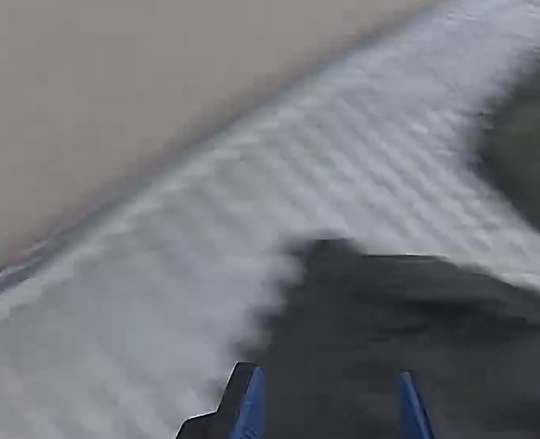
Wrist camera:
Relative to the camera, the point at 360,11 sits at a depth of 428 mm.
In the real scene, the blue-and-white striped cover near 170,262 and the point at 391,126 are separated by 204 mm, point to point.
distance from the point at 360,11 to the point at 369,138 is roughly 150 mm
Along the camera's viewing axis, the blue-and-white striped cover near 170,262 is 273 mm out.
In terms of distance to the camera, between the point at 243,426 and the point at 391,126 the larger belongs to the point at 391,126.
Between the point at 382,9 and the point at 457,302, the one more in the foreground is the point at 457,302.
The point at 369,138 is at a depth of 360 mm.
